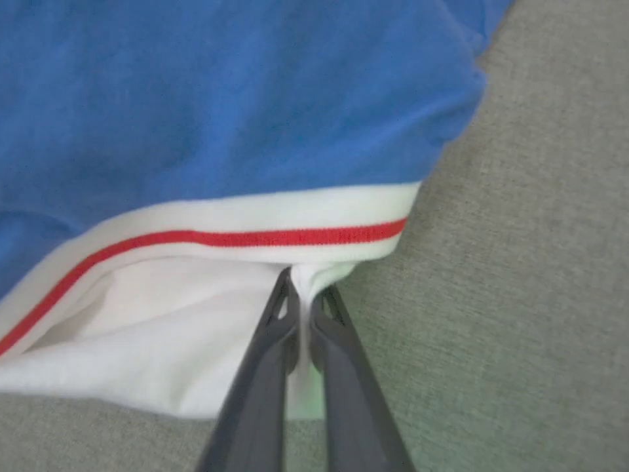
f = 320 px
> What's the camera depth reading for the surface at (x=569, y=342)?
approx. 11.0cm
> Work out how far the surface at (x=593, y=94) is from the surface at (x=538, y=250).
approx. 7.6cm
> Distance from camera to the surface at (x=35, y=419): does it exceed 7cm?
yes
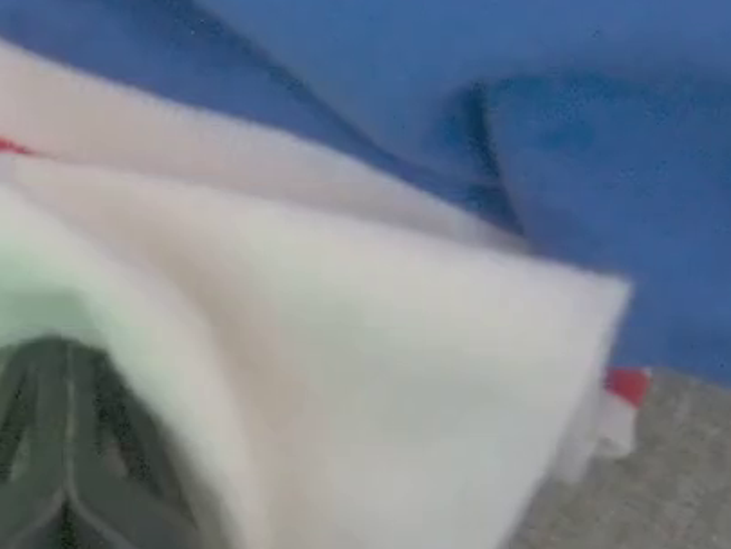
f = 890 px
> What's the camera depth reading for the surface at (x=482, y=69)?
approx. 8.9cm
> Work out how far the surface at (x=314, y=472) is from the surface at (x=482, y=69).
approx. 4.1cm
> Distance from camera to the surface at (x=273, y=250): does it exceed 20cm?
no
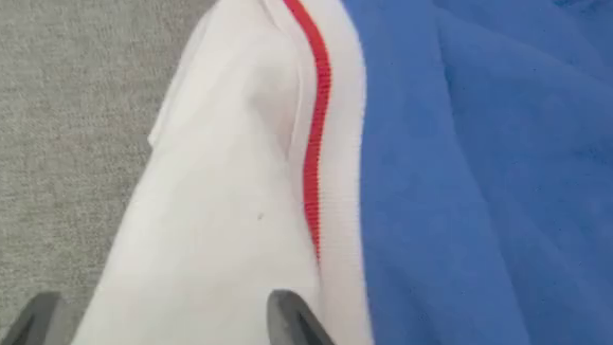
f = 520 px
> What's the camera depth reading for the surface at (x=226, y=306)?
approx. 11.1cm
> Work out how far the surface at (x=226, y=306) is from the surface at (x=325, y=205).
approx. 3.5cm
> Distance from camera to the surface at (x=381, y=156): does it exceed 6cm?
yes
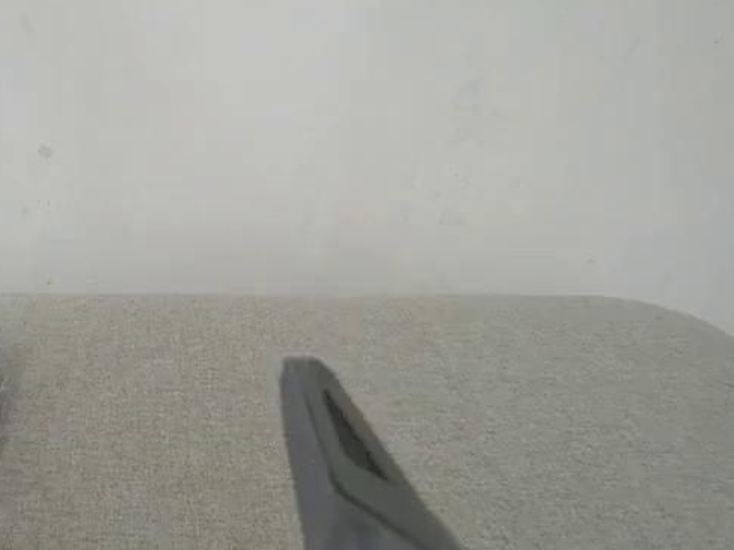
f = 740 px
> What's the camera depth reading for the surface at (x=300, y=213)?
approx. 56.4cm
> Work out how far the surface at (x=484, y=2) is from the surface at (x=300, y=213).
approx. 18.3cm
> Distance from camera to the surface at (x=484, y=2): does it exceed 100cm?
no
